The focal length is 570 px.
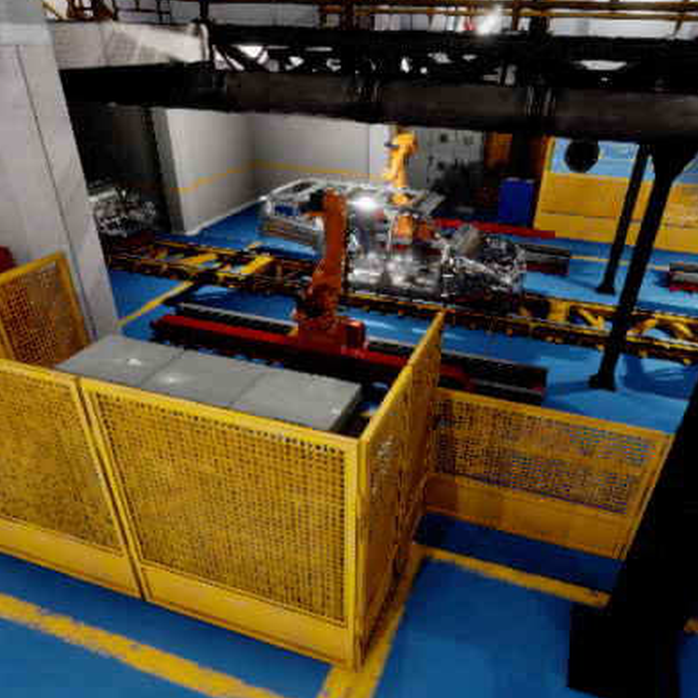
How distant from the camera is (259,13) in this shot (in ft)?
52.1

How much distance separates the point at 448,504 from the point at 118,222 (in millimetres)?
9534

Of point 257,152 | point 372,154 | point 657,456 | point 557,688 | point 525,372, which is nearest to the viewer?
point 557,688

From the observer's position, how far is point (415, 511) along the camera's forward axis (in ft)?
18.0

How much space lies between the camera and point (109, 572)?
490cm

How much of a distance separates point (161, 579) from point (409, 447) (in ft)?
7.79

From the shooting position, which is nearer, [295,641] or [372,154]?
[295,641]

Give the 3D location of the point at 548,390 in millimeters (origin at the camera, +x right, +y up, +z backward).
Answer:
(2895, -632, -8136)

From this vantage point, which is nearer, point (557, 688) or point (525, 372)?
point (557, 688)

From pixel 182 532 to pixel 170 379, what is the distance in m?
1.33

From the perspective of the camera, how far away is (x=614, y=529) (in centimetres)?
515

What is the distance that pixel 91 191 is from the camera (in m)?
12.8

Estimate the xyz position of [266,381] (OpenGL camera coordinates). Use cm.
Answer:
(-56, -25, -396)

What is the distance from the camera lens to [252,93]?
7.84 m

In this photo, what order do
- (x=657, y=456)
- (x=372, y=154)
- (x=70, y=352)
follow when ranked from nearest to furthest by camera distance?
(x=657, y=456) < (x=70, y=352) < (x=372, y=154)

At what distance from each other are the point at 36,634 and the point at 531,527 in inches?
180

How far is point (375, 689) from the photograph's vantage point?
13.4 feet

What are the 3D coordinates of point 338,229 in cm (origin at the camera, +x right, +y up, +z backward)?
(-13, 155, -805)

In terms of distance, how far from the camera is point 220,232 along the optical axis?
14742mm

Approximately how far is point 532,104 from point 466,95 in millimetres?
752

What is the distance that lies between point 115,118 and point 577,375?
11561mm

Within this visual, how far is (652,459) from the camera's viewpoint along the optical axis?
4714mm

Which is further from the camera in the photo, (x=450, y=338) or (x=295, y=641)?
(x=450, y=338)
